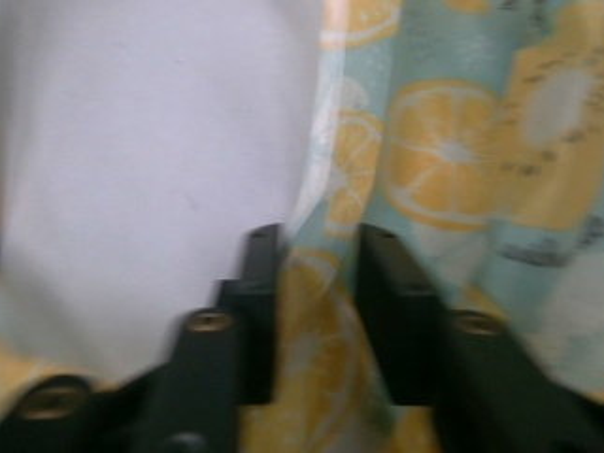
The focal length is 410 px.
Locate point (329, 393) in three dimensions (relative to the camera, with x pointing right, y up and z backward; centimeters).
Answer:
(0.5, -3.4, -8.4)

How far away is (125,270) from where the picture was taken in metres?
0.112

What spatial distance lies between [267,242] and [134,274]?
0.047 meters

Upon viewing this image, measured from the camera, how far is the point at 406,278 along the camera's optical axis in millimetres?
73

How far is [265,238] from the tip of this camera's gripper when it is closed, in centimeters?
2.6

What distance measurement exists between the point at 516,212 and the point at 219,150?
8.2cm

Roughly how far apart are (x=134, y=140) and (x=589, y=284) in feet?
0.409

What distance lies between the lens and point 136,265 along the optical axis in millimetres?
112

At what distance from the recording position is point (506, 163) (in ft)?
0.323

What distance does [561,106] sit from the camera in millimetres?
99

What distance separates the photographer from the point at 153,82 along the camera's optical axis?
0.437 ft

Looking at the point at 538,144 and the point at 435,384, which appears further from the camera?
the point at 538,144

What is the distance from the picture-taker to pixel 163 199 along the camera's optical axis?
0.390 feet

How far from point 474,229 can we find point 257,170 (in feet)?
0.201

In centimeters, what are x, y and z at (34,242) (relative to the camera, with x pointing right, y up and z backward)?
(-7.8, -0.5, -11.4)

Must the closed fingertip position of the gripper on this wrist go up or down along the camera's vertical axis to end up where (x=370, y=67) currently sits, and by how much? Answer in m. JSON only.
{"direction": "up", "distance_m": 0.044}

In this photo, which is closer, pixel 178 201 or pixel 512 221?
pixel 512 221

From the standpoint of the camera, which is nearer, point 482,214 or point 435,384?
point 435,384

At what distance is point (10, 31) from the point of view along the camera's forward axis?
0.140 metres

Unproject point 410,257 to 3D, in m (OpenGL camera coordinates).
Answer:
(0.021, -0.006, -0.081)

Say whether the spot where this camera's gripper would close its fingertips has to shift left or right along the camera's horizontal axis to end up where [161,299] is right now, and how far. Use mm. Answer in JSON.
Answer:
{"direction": "left", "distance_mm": 40}

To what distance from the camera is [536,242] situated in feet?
0.303

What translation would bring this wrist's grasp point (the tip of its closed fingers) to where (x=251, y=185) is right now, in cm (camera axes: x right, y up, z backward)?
(-1.7, 1.8, -0.8)

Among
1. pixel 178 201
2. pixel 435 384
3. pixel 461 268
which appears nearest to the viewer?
pixel 435 384

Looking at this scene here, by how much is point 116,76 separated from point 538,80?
0.125 m

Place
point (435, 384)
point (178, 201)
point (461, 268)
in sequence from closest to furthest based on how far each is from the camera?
point (435, 384) < point (461, 268) < point (178, 201)

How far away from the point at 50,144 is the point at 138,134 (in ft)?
0.094
